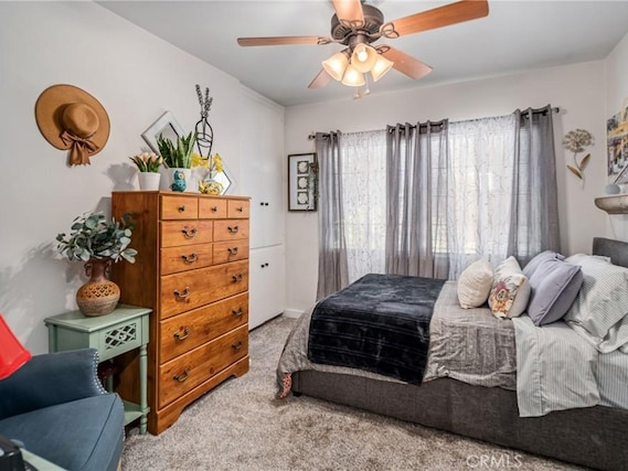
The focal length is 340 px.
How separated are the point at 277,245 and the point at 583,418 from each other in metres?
3.21

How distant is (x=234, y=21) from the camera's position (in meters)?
2.33

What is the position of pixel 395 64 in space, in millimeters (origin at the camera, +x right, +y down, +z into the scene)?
(526, -1094, 2133)

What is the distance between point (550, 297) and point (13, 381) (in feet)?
8.68

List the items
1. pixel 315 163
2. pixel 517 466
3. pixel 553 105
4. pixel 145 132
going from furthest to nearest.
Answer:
pixel 315 163 > pixel 553 105 > pixel 145 132 > pixel 517 466

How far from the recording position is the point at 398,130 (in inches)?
139

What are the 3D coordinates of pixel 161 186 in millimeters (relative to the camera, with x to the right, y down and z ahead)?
(-1089, -349, 2463)

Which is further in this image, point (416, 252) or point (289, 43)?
point (416, 252)

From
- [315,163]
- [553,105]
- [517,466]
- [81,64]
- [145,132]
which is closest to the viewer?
[517,466]

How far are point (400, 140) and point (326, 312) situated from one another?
7.04ft

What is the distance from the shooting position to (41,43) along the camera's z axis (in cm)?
193

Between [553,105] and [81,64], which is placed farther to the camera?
[553,105]

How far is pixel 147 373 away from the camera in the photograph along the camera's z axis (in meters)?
2.06

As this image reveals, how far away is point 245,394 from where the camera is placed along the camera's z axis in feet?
8.05

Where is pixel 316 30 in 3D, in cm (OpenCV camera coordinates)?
(2, -146, 240)

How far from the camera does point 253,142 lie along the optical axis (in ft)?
12.2

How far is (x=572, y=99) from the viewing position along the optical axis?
2.92m

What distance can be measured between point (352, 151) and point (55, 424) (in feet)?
10.9

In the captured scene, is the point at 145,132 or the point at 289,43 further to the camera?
the point at 145,132

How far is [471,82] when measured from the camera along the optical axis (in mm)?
3275

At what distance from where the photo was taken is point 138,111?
245cm

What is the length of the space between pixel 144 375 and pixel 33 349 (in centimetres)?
59

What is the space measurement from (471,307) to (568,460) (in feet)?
2.95
